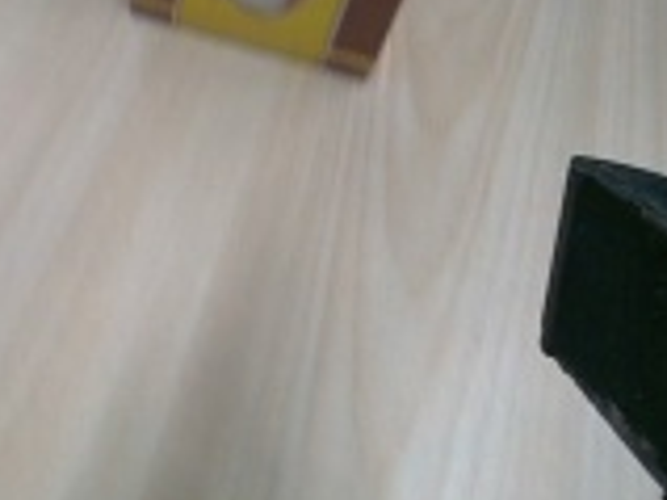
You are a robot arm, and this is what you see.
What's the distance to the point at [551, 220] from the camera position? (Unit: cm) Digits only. 21.1
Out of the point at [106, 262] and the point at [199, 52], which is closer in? point at [106, 262]
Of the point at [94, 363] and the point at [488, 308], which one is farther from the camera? point at [488, 308]
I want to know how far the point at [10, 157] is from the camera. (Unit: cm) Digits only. 18.0
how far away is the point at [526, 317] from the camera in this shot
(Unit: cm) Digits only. 19.6
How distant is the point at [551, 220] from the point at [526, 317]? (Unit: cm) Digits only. 2.6
